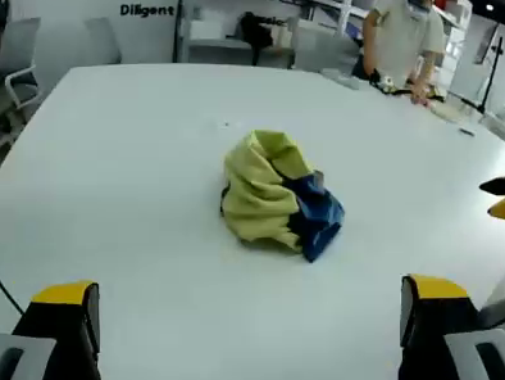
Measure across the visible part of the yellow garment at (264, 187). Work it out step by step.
Actual size ≈ 14.2 cm
Edges: (258, 238), (272, 131)
Size in the image = √((272 - 258)² + (238 - 131)²) = 108 px
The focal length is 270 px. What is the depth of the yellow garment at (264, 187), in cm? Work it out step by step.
Depth = focal length · actual size / size in the image = 270 · 14.2 / 108 = 35.5 cm
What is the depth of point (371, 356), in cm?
20.9
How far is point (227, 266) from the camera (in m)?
0.299
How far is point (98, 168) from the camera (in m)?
0.407
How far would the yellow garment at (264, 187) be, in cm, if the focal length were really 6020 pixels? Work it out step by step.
Depth = focal length · actual size / size in the image = 6020 · 14.2 / 108 = 791.5 cm
